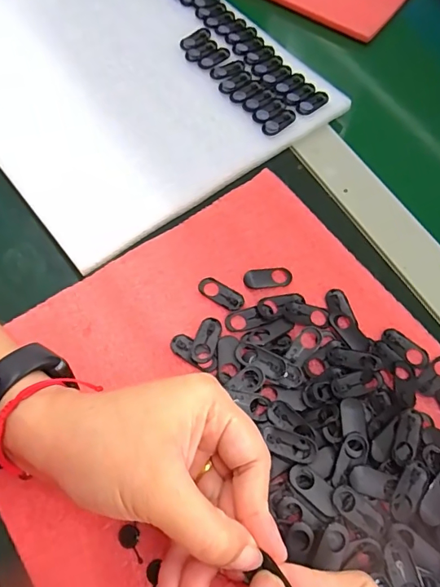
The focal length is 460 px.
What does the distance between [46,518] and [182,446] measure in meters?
0.105

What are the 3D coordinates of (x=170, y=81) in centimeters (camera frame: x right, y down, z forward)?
(-4.2, -17.9, 39.2)

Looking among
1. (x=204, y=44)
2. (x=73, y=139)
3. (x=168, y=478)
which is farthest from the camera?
(x=204, y=44)

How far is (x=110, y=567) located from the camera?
0.237m

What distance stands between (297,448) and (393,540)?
0.064m

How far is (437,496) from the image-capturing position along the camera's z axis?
0.244 m

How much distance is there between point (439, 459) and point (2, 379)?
22.9cm

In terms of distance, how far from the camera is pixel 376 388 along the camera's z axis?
10.79 inches

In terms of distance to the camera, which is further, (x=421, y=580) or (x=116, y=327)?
(x=116, y=327)

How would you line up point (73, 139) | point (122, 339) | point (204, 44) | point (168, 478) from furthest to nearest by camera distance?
1. point (204, 44)
2. point (73, 139)
3. point (122, 339)
4. point (168, 478)

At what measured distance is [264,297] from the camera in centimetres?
30.4

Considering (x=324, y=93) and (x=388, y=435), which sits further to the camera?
(x=324, y=93)

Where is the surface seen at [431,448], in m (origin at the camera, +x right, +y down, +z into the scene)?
(0.116, 0.085, 0.254)

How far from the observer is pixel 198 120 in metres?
0.371

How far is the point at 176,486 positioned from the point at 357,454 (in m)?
0.113

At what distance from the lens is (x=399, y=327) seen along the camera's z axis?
0.296 metres

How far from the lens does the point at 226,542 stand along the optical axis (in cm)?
18.2

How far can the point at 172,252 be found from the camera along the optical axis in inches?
12.58

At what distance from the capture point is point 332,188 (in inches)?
14.01

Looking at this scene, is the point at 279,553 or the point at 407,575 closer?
the point at 279,553

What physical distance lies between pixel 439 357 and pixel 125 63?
343 mm

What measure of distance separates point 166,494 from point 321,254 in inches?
7.74

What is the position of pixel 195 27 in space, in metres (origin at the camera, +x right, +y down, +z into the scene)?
(-0.022, -0.240, 0.419)
